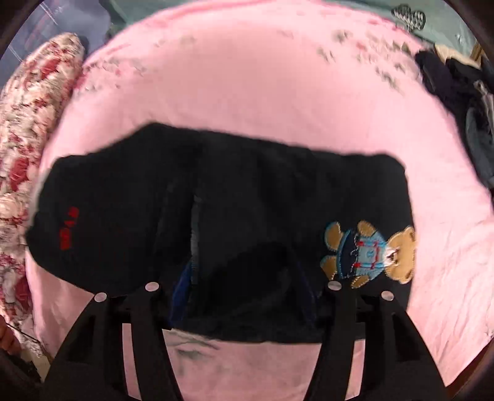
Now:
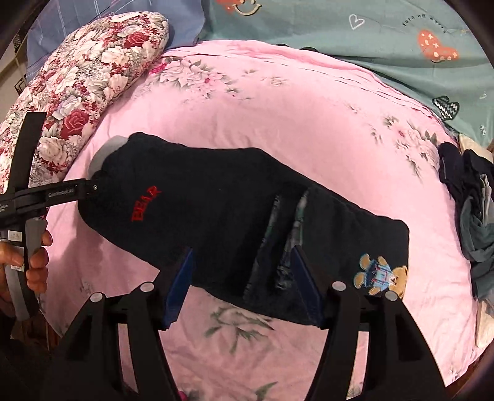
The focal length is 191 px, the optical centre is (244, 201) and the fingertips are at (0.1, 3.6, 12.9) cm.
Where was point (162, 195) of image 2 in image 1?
[80, 214]
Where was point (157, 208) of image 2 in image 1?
[82, 229]
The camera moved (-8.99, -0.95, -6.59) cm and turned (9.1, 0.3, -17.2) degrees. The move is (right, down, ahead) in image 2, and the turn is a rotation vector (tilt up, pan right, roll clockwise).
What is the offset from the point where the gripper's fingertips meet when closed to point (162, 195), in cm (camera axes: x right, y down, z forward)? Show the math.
In image 1: (80, 214)
Lens distortion: too large to triangulate
Estimated depth ≈ 21.8 cm
Right of the camera ≈ -10.0 cm
Down from the camera ≈ -0.8 cm
From the fingertips = (right, down, depth) − fingertips = (-10.0, -0.8, 21.8) − (0.1, 3.6, 12.9) = (-10.1, -4.4, 8.9) cm
Would closing now pinch that exact spot? no
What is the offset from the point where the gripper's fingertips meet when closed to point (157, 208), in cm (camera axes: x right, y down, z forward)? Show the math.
In image 1: (82, 229)
Lens distortion: too large to triangulate
Estimated depth ≈ 21.0 cm
Right of the camera ≈ -10.4 cm
Down from the camera ≈ 0.8 cm
From the fingertips = (right, down, depth) − fingertips = (-10.4, 0.8, 21.0) − (0.1, 3.6, 12.9) = (-10.5, -2.8, 8.1) cm
Would closing now pinch that exact spot? no
